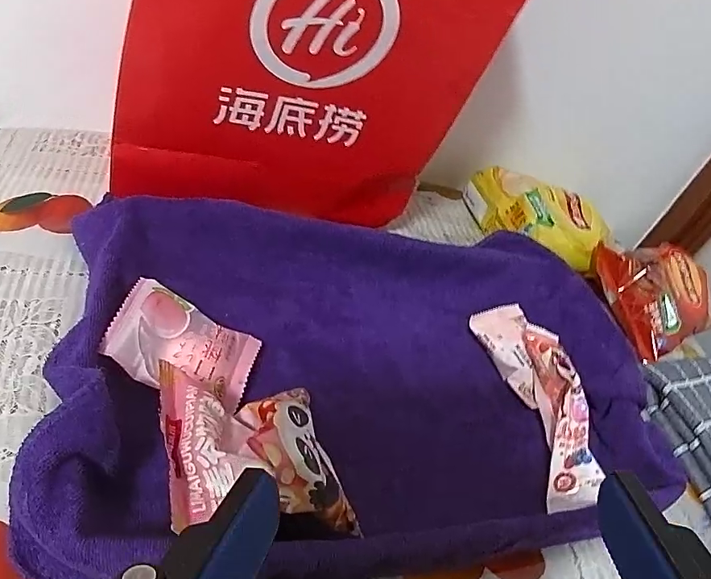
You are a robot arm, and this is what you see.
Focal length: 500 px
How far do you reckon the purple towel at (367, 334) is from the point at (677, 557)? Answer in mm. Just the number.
246
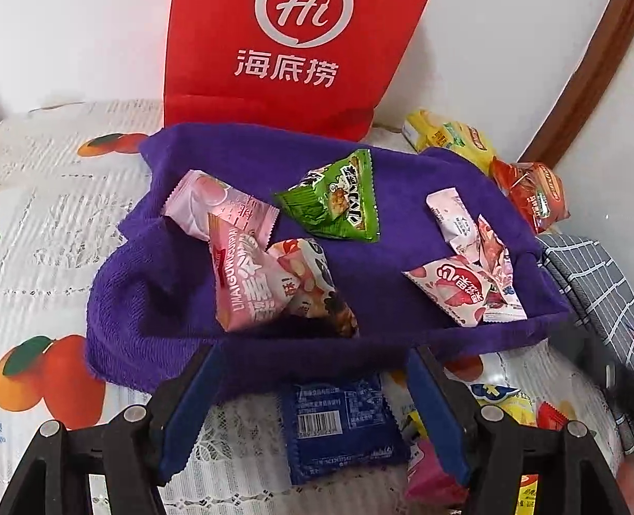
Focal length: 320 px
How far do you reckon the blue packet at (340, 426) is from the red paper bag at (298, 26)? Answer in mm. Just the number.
299
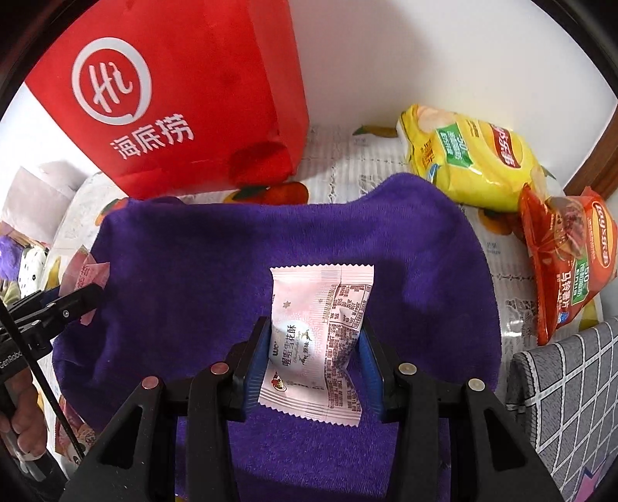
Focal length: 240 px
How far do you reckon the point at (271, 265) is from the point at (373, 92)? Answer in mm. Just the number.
214
